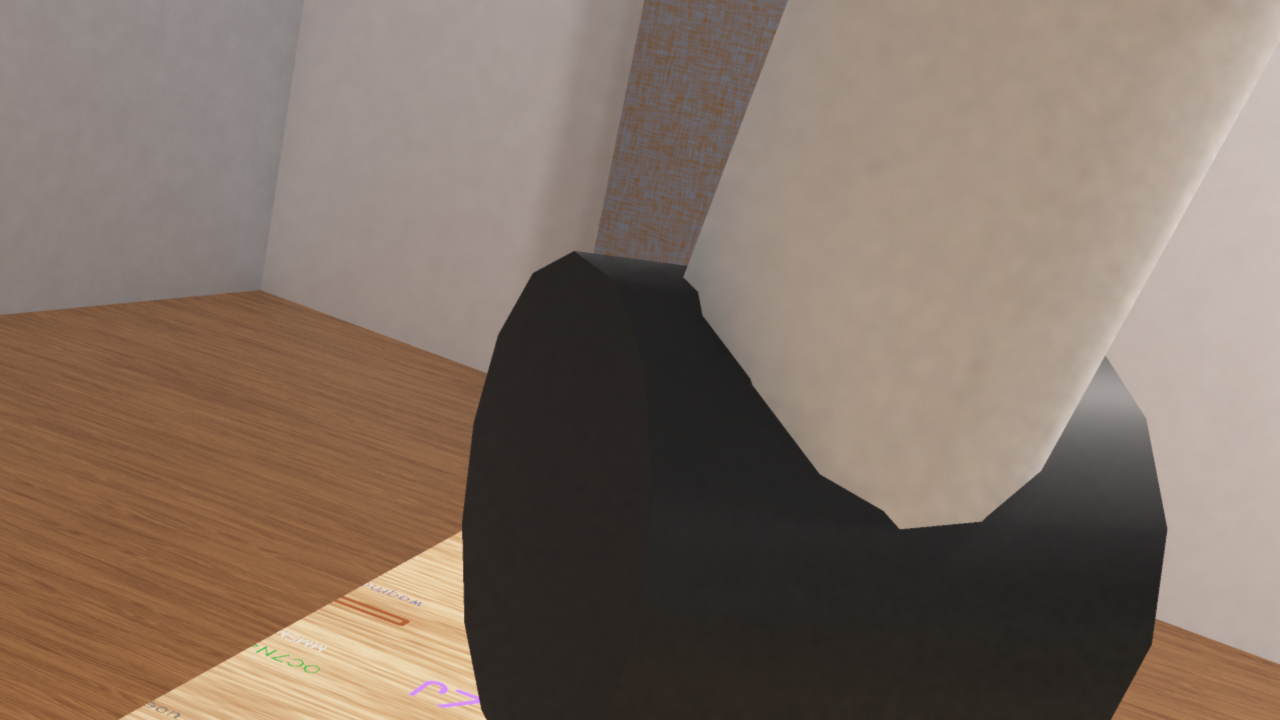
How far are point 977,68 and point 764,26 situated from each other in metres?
3.289

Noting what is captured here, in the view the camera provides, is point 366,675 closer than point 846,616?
No

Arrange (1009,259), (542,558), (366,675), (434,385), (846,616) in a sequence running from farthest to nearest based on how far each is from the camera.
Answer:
(434,385) > (366,675) > (542,558) > (846,616) > (1009,259)

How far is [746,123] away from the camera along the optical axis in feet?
0.889

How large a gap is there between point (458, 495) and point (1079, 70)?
3041mm

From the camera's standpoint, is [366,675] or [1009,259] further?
[366,675]

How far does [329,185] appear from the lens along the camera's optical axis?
4.390 meters

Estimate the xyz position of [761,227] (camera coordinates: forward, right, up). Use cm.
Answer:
(26.1, 2.0, 2.2)

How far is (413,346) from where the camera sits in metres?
4.298

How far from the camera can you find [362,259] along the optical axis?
4.359 metres

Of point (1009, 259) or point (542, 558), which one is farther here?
point (542, 558)

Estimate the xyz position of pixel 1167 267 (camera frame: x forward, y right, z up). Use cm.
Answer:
(327.7, 111.6, 19.6)

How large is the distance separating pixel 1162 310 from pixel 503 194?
171.0 centimetres

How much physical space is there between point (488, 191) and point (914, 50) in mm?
3934

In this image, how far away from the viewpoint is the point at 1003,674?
0.285m

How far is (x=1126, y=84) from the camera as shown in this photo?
8.92 inches

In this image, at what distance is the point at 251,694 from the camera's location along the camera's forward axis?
1.963ft

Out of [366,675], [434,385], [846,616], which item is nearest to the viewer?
[846,616]

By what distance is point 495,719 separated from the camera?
12.12 inches

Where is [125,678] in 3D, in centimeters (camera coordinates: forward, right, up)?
(220.8, -73.3, -45.4)

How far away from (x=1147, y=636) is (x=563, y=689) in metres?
0.111

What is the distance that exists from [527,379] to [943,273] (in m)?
0.098

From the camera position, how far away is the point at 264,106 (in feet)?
14.281
